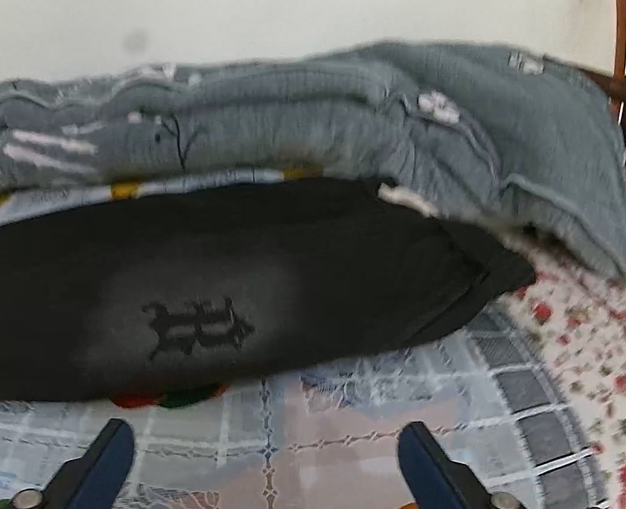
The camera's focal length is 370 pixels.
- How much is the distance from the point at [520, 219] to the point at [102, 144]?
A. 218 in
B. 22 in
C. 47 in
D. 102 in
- B
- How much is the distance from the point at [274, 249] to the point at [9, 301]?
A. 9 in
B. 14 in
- A
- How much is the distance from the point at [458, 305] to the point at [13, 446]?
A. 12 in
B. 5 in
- A
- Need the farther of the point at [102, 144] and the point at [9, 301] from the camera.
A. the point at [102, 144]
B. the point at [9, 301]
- A
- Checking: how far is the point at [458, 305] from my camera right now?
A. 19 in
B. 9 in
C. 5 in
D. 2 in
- B
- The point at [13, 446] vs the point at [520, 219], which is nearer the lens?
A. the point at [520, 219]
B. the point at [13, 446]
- B
